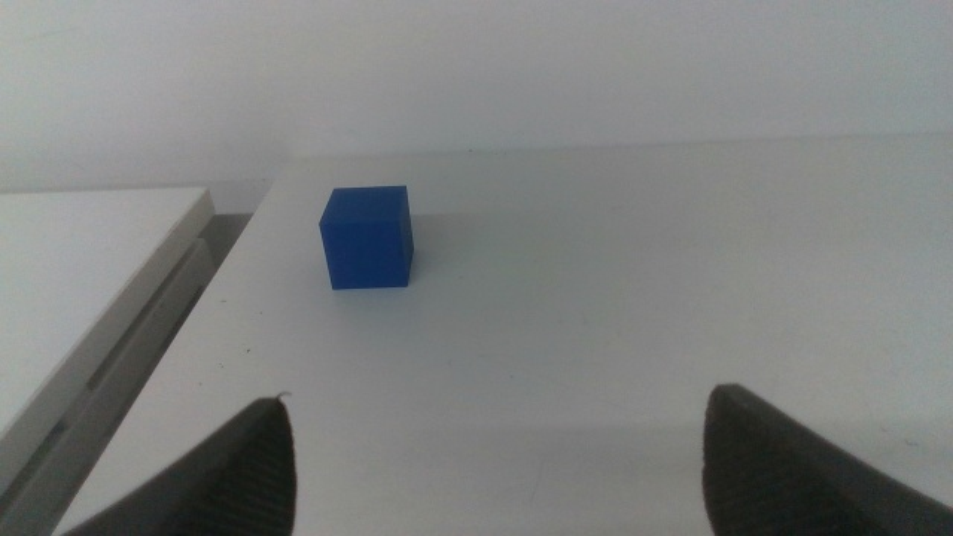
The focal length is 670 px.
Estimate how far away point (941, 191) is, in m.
0.513
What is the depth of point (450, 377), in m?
0.362
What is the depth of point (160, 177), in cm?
63.9
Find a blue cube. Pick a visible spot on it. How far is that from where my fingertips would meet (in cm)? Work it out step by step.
Where the fingertips would meet: at (498, 444), depth ≈ 11.9 cm
Blue cube: at (367, 237), depth ≈ 41.1 cm
Ahead = object depth - fingertip depth = 41.1 - 11.9 = 29.2 cm
Right of the fingertips ≈ -7.0 cm
Down from the fingertips ≈ -5.0 cm
Distance = √(ahead² + right² + down²) = √(29.2² + (-7.0)² + (-5.0)²) = 30.4 cm
